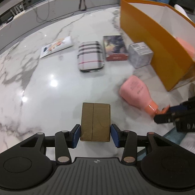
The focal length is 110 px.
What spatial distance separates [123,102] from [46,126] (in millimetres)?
172

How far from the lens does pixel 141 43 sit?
239mm

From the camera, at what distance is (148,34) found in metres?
0.220

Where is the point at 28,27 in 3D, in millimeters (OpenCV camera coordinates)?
(-957, -984, 1104)

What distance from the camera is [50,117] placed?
0.228 m

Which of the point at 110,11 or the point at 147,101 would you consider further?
the point at 110,11

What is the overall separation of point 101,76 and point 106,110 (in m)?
0.136

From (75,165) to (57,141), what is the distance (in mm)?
35

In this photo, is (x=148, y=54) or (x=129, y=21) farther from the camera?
(x=129, y=21)

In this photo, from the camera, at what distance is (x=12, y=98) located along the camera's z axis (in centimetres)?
25.7

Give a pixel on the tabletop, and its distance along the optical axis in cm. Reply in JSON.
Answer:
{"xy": [48, 96], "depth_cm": 25.0}

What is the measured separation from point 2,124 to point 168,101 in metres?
0.445

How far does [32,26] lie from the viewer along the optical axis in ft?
3.674

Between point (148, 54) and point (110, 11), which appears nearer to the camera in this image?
point (148, 54)

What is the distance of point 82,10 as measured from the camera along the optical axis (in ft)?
4.058

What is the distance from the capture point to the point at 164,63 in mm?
208

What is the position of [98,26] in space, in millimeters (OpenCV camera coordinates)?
(3, -266, 357)

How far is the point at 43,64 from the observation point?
296 millimetres
